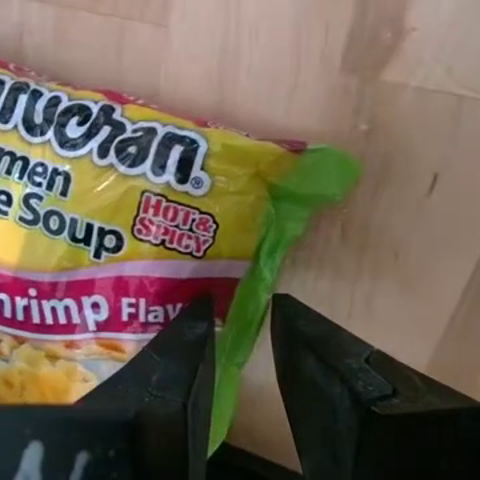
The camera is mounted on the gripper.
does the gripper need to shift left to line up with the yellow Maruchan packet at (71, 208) yes
